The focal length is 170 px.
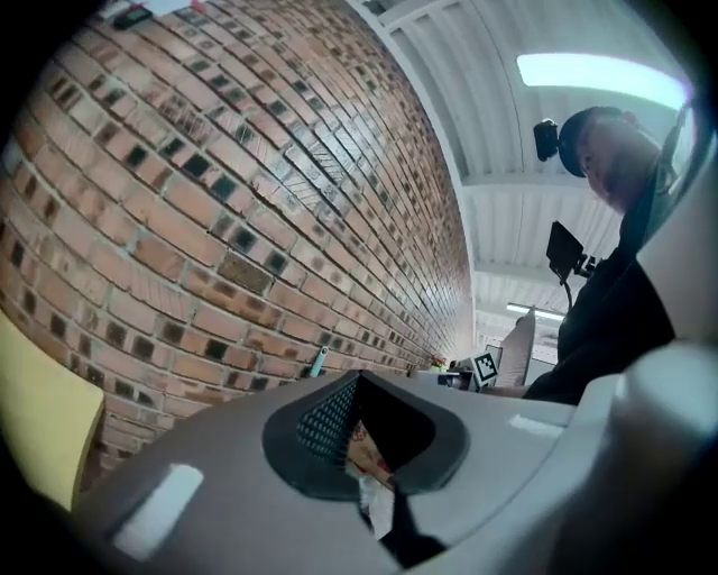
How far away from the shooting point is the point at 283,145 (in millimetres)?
322

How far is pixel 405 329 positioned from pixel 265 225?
83.3cm

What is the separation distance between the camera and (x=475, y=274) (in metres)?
2.680

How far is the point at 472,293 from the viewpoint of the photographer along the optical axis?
8.883ft

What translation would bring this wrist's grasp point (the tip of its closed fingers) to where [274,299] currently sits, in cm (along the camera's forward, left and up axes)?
(27.4, 21.2, 2.2)

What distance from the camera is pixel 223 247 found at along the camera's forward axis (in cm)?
28.8

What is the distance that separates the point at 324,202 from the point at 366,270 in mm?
267

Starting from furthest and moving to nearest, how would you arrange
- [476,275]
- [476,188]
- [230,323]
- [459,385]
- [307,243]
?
[476,275] → [476,188] → [307,243] → [230,323] → [459,385]

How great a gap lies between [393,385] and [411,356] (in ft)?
3.621

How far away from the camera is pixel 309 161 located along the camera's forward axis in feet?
1.240

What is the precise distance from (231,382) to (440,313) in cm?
144.2

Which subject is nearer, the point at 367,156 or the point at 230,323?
the point at 230,323

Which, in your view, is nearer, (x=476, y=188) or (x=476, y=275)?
(x=476, y=188)

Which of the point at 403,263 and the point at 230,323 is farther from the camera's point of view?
the point at 403,263

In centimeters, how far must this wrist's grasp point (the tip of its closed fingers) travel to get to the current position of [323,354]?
44.0

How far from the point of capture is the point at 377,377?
0.318ft

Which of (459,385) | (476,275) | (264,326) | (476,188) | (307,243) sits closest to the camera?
(459,385)

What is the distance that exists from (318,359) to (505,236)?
2658 millimetres

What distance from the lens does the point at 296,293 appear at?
42.5 cm

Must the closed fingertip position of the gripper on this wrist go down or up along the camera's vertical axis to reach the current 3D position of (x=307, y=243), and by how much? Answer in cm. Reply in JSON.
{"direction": "up", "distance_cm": 16.7}

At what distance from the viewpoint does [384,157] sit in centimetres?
57.3

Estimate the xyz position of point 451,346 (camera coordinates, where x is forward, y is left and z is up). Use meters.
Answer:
(2.089, -1.275, -0.826)

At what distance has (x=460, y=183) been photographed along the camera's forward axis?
1.366 m

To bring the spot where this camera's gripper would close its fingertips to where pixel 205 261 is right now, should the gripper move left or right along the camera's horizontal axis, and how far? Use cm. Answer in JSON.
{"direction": "left", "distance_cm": 31.0}

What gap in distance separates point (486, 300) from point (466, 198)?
2.888m

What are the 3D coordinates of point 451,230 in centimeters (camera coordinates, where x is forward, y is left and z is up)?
(125.4, -76.2, 45.9)

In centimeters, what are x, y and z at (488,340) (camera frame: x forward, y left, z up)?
(446.9, -411.5, -172.7)
